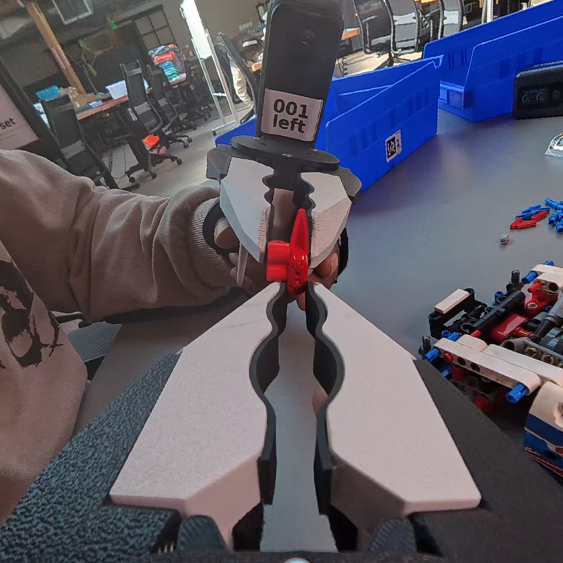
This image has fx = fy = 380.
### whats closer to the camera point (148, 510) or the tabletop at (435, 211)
point (148, 510)

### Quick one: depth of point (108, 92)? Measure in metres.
4.528

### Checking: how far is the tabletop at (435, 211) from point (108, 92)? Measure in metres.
5.001

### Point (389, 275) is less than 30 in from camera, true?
Yep.

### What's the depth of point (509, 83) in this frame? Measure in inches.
22.3

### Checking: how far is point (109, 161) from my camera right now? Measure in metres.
5.179

